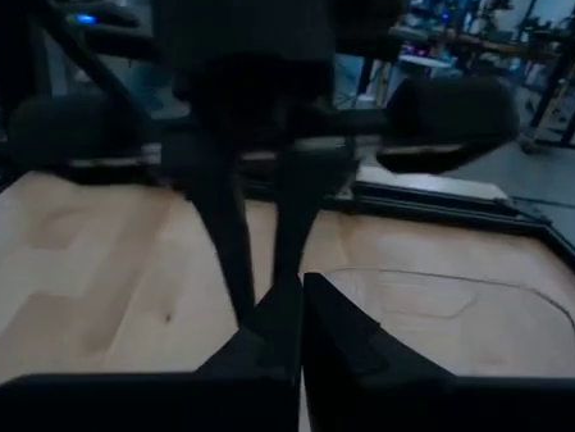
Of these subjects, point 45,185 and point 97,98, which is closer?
point 97,98

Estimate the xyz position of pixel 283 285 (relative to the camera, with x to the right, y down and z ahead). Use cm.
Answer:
(-0.1, 1.6, 9.6)

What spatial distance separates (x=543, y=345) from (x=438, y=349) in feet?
0.376

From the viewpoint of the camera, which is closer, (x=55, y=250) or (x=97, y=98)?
(x=97, y=98)

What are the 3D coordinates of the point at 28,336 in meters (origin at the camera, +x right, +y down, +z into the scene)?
(-0.202, 0.094, 0.309)

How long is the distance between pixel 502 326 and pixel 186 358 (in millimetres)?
313

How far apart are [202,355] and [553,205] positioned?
3.230 m

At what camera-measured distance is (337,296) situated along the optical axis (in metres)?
0.089

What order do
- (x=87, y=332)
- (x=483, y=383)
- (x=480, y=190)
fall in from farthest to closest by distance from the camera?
(x=480, y=190), (x=87, y=332), (x=483, y=383)

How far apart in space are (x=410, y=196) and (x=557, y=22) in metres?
4.330

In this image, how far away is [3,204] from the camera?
457mm

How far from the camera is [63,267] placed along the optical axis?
38.4 centimetres

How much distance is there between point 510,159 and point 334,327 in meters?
4.057

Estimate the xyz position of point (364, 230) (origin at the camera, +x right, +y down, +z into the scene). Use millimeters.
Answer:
(98, 18, 548)

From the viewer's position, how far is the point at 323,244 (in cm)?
50.3

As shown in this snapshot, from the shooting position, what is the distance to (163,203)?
0.518m

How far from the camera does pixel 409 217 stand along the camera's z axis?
594 millimetres

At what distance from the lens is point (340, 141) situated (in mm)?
162

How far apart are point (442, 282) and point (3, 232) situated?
1.562 feet

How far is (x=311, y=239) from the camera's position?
1.666 ft

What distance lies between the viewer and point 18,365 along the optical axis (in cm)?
28.6

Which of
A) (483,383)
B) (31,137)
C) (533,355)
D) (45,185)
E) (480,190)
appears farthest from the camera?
(480,190)

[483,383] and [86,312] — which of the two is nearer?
[483,383]
